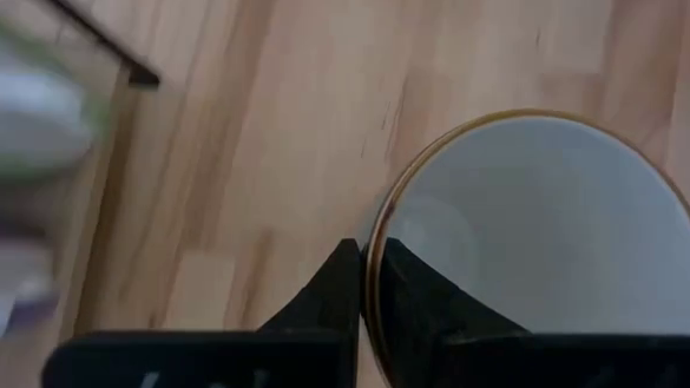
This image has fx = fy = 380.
1. Is the spot at pixel 142,247 less than 7 inches away from where the picture was taken? (Y/N)
N.
2. In three-dimensional space, how far apart are the spot at pixel 133,269 and the spot at pixel 23,199? No need to be exact. Reply in plain English.
About 3 inches.
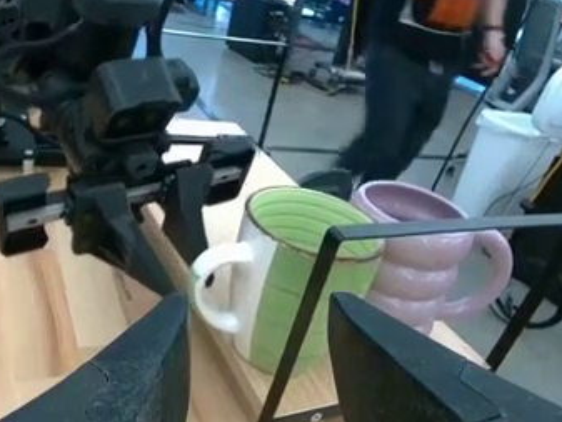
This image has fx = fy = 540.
3. Is the spot at pixel 35,192 less than 6.5 inches away from where the picture was taken? (Y/N)
N.
4. In three-dimensional space, how far apart are the spot at pixel 532,125 and the spot at pixel 421,252? No need to be exact. Reply in plain English.
About 93 inches.
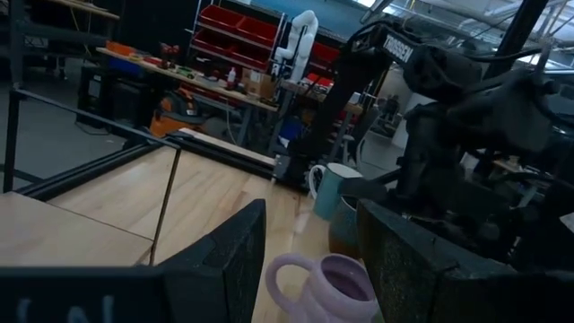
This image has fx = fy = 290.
5. Is the spot at pixel 162,19 less than 210 inches away from where the picture was taken? (Y/N)
Y.
6. In three-dimensional space, how far apart are the spot at pixel 74,240 and the spot at pixel 297,66? No need to be exact. Reply in plain English.
About 96 inches.
